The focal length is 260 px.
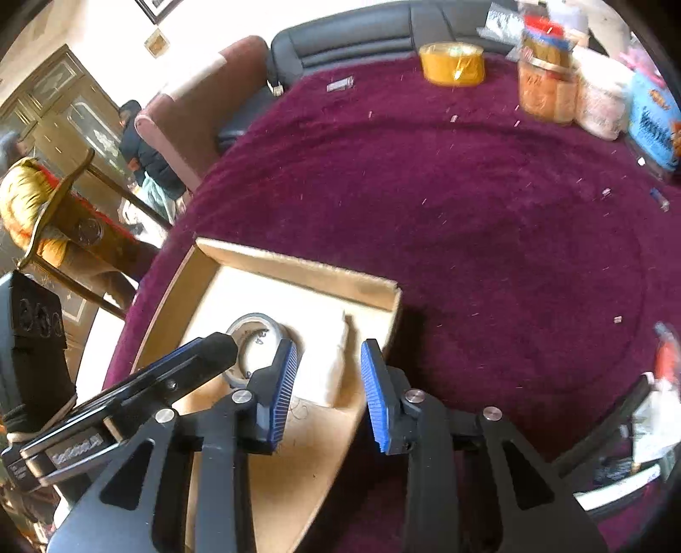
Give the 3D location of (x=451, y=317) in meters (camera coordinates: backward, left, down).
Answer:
(-0.154, -0.079, 0.024)

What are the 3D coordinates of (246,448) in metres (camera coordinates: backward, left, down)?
(-0.062, 0.023, 0.048)

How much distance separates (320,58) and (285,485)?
1518 millimetres

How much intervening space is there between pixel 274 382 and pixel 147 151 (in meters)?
1.465

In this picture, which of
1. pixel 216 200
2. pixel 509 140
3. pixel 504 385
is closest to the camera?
pixel 504 385

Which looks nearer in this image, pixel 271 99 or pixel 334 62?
pixel 334 62

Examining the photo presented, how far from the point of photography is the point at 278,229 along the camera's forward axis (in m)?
0.248

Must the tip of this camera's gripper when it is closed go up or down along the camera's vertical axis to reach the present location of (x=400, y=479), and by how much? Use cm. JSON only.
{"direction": "down", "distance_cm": 8.2}

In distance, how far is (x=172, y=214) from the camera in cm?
130.9

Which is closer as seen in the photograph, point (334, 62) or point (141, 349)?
point (141, 349)

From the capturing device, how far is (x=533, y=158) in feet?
0.578

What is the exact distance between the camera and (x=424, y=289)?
16.9cm

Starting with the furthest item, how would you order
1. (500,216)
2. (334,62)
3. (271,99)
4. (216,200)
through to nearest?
(271,99)
(334,62)
(216,200)
(500,216)

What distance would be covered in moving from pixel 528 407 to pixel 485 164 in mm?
204

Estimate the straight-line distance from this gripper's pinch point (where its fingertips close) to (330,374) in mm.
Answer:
28

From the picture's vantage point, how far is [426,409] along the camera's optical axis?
7.3cm

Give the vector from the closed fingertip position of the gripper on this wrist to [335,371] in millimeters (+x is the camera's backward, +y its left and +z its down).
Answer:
(-21, -3, 19)

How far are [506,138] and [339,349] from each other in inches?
10.47

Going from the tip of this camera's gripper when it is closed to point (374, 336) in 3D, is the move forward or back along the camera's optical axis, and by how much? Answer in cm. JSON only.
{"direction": "forward", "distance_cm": 3.5}

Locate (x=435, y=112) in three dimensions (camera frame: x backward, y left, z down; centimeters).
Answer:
(-25.2, -13.1, -20.3)

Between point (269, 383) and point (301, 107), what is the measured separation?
0.437 meters

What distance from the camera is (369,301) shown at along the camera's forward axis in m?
0.165

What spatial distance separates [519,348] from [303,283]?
0.157 metres

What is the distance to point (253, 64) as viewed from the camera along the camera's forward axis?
107.3cm

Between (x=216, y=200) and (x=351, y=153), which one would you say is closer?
(x=351, y=153)

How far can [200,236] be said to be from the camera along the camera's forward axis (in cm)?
29.3

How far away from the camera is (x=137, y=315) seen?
0.907 feet
